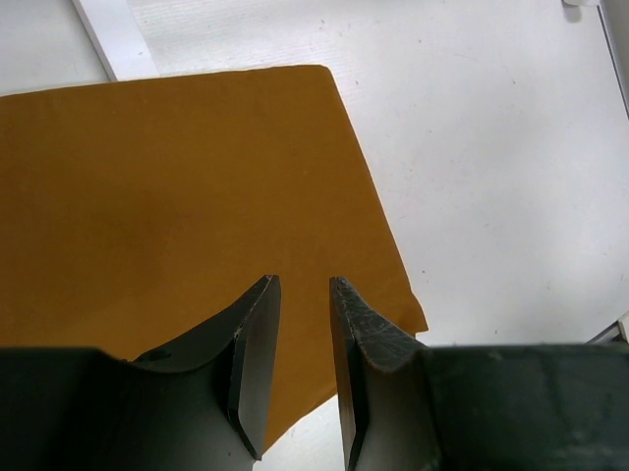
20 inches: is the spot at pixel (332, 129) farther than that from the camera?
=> No.
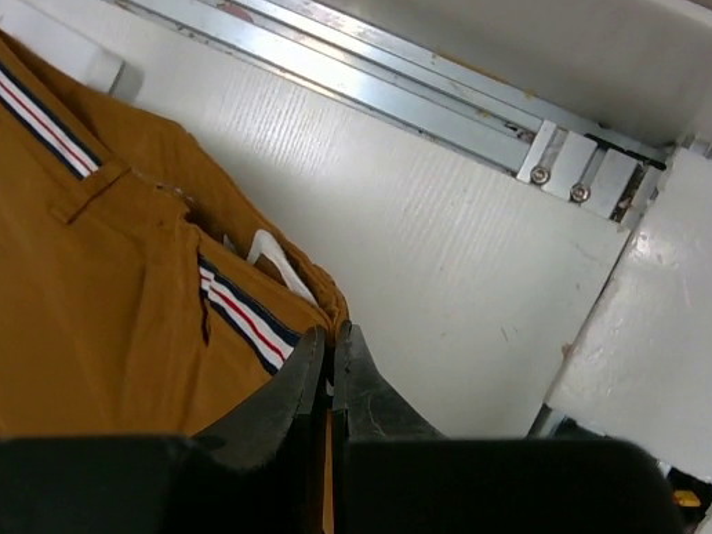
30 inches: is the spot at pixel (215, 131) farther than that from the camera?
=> No.
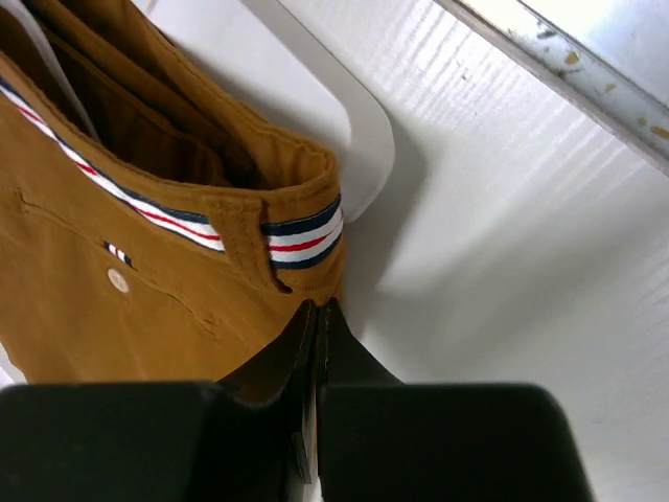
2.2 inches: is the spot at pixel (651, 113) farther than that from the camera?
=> Yes.
